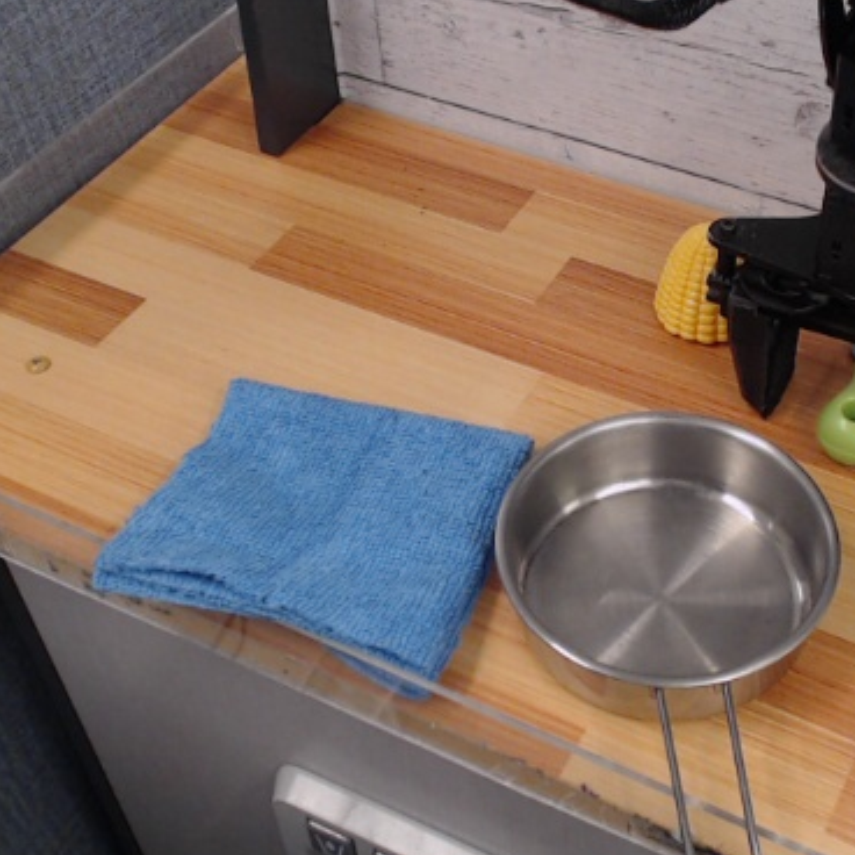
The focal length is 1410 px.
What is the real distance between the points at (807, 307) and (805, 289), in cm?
0.8
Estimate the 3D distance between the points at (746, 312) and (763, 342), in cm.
1.3
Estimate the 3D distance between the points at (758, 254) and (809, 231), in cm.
1.9
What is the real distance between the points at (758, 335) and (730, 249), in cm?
3.0
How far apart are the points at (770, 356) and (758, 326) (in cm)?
1.3
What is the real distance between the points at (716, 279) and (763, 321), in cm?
2.2
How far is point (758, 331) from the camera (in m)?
0.449
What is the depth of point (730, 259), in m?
0.448
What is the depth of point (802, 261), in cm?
43.3
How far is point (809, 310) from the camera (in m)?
0.446
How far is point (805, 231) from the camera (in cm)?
44.2
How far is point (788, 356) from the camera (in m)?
0.484
